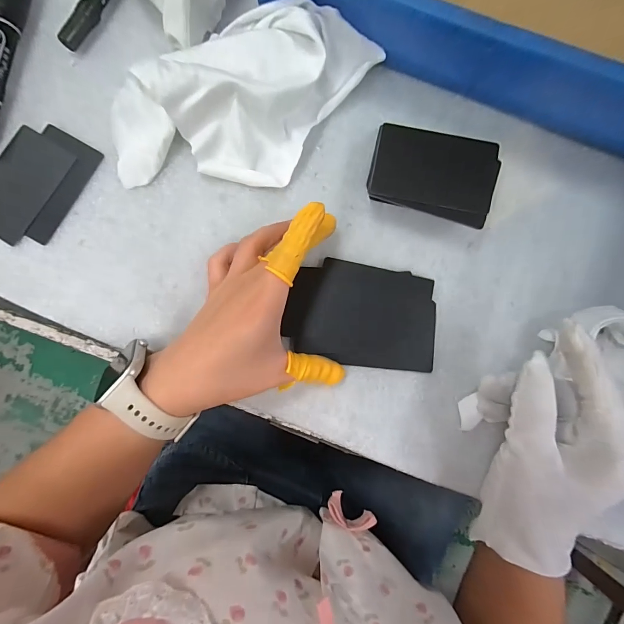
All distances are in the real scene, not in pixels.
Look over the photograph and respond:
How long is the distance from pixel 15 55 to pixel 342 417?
379 millimetres

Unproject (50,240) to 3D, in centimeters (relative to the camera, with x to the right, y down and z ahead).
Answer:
(-20.3, -5.5, 25.9)

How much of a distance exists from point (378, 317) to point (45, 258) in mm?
261

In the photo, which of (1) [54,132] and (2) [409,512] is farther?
(2) [409,512]

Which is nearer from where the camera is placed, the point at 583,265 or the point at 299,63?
the point at 299,63

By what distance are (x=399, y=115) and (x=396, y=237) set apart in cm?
10.2

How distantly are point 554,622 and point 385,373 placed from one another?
18.6cm

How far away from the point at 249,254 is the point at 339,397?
124 millimetres

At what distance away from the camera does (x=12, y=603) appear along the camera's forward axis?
0.552 ft

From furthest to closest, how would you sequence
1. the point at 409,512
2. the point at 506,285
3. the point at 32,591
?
the point at 409,512, the point at 506,285, the point at 32,591

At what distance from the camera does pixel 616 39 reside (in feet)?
0.927

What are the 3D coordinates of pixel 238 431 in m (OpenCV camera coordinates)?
(-0.086, 0.138, 0.396)

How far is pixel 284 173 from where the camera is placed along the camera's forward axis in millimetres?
261

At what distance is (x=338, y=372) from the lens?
0.247m

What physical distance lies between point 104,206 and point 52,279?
0.069 meters

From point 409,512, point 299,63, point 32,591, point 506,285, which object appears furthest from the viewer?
point 409,512

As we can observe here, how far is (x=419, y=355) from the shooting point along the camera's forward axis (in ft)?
0.854

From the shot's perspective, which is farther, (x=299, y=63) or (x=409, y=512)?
(x=409, y=512)

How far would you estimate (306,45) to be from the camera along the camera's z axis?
0.240 m

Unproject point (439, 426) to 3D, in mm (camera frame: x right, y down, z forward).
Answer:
(95, 85, 257)

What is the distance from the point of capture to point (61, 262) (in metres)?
0.259

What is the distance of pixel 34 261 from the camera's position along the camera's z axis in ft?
0.844

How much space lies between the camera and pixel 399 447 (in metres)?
0.255
